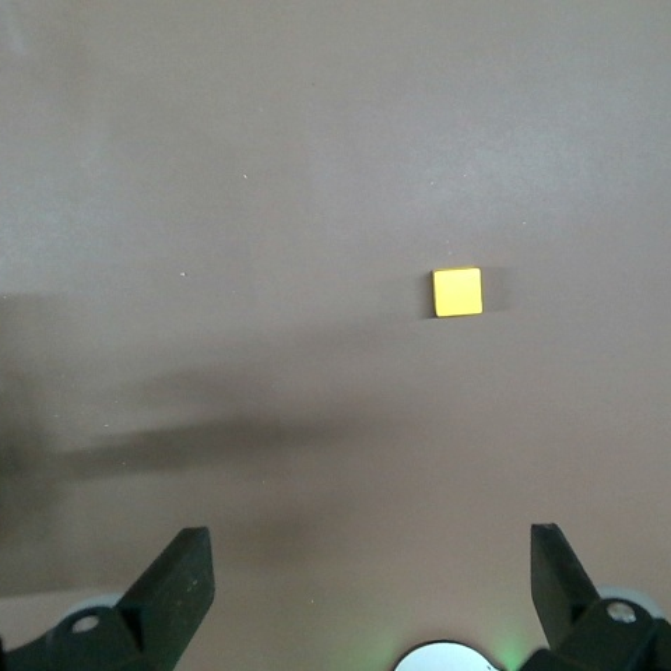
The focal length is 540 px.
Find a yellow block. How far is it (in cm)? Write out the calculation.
Location: (457, 285)
Endpoints: (456, 269), (459, 315)
Apparent size = √((459 − 456)² + (315 − 269)²) = 46 px
Actual size ≈ 5.1 cm
Depth = focal length × actual size ÷ apparent size = 540 × 5.1 ÷ 46 = 59.9 cm
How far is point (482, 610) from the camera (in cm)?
72.0
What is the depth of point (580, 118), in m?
0.608
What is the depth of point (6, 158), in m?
0.624
